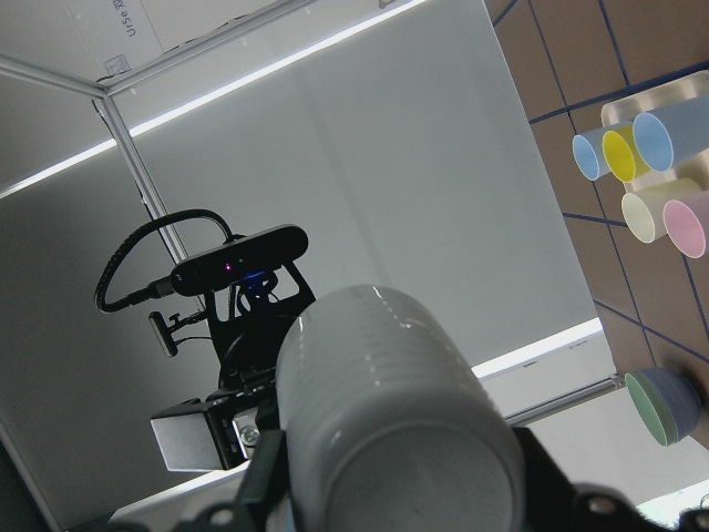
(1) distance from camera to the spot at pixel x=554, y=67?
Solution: About 38.3 inches.
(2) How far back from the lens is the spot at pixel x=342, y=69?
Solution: It's about 87.0 inches away.
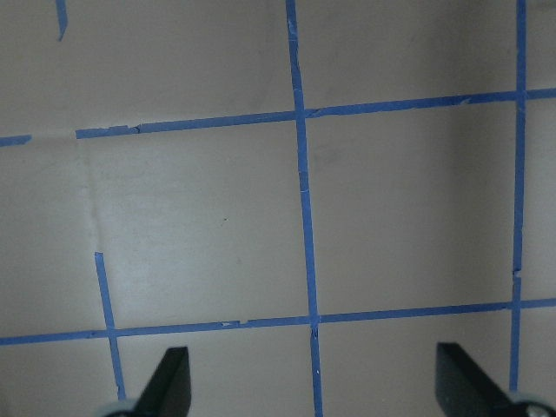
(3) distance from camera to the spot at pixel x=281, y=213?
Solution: About 18.0 inches.
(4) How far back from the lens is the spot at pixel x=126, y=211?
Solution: It's about 18.2 inches away.
